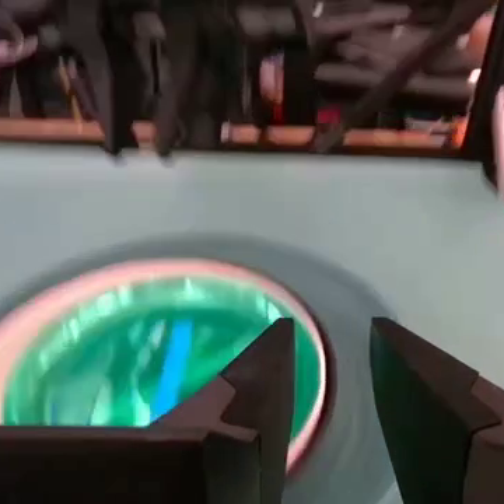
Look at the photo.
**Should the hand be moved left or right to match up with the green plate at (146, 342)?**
left

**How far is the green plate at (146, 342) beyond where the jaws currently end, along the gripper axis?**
14.2cm

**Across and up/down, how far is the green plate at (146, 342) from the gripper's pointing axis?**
9.6cm left, 8.7cm down

